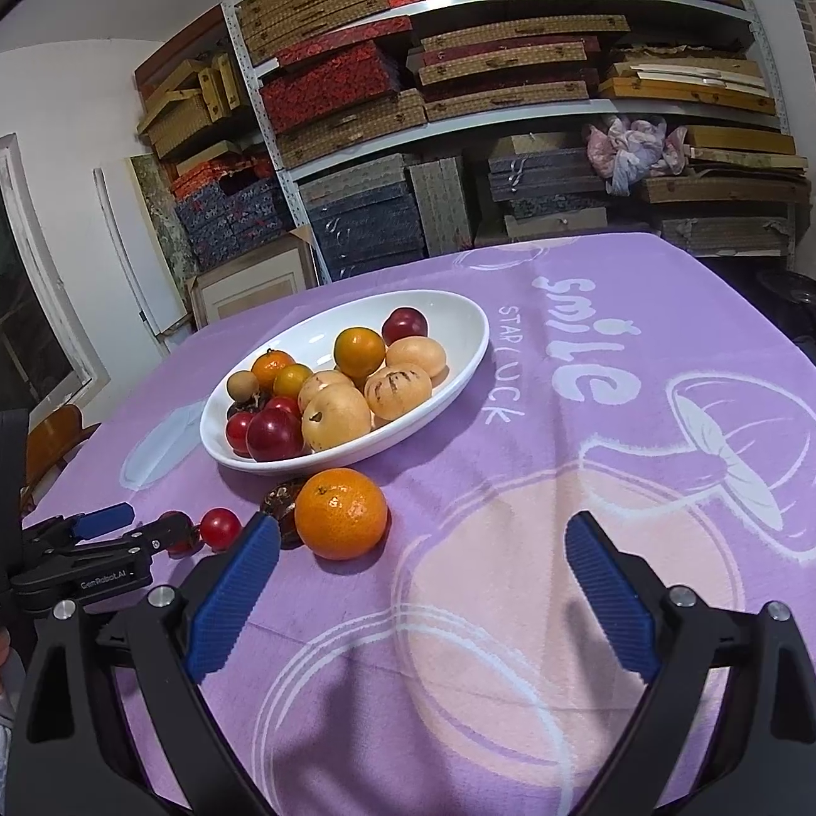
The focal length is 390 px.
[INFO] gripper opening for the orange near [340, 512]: 4.7cm.
